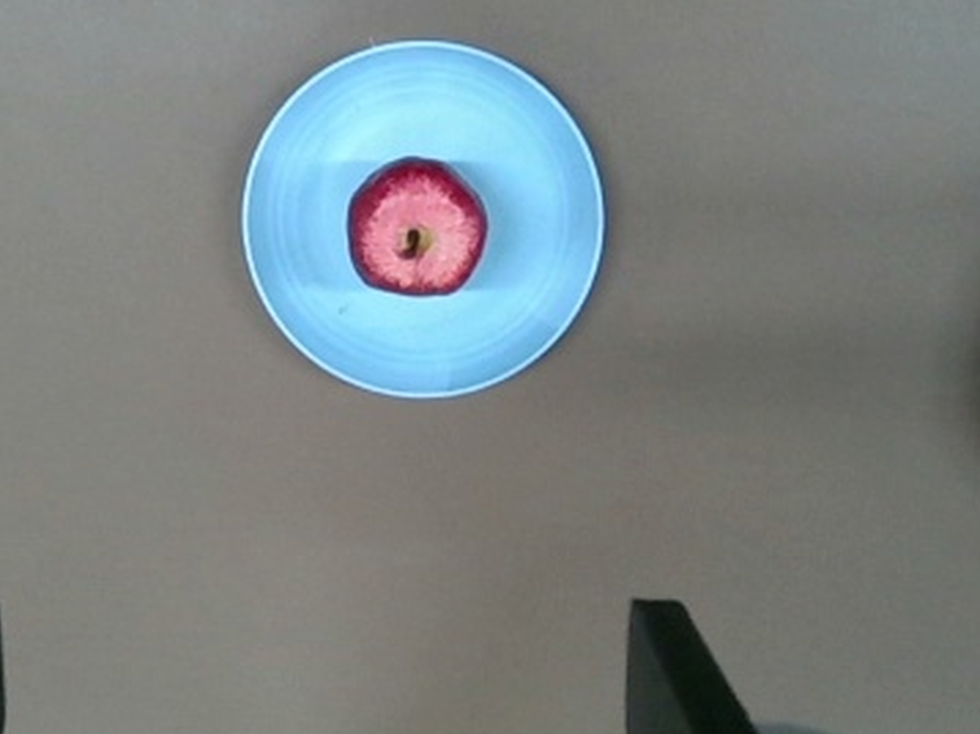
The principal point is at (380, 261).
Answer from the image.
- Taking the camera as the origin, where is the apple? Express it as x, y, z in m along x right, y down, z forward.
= (0.018, -0.020, 0.527)
